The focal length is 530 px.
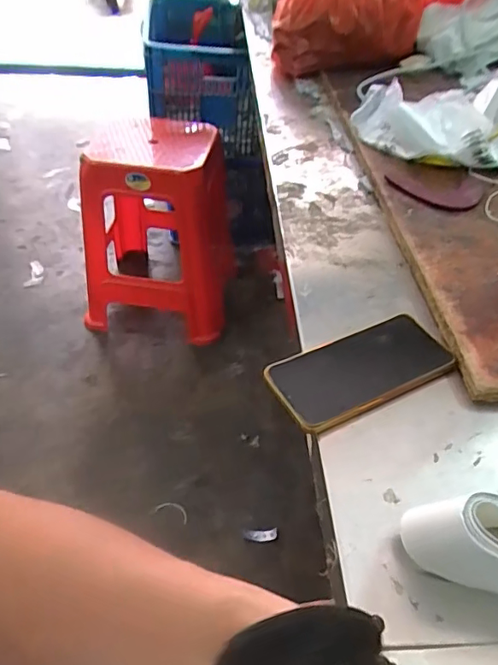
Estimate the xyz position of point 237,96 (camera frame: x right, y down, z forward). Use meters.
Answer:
(-0.033, -0.661, 1.535)

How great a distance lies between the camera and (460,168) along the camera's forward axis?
716 mm

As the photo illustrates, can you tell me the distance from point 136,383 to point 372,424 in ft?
3.529

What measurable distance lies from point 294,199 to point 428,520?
0.467 meters

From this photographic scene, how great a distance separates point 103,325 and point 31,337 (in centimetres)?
20.3

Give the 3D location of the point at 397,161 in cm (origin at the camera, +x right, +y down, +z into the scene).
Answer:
(20.1, -23.0, 72.8)

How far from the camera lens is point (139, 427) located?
4.328ft

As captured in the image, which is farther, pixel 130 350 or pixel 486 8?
pixel 130 350

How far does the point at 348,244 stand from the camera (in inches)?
24.57

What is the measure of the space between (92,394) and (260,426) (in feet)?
1.437

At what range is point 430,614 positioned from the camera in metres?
0.316

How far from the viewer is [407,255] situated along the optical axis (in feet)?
1.927

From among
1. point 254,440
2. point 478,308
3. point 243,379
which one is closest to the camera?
point 478,308

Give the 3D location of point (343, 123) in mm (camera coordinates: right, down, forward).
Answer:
(147, -322, 838)

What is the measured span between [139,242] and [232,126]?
19.29 inches

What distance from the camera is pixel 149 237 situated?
1894 mm

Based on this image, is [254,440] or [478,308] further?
[254,440]

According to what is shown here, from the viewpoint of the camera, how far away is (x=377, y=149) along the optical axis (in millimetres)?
754

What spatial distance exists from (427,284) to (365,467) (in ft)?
0.756

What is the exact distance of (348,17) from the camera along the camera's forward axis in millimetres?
946

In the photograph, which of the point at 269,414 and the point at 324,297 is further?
the point at 269,414

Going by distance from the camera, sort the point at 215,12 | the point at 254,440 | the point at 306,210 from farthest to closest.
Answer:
the point at 215,12 → the point at 254,440 → the point at 306,210

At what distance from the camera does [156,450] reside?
1.296 m
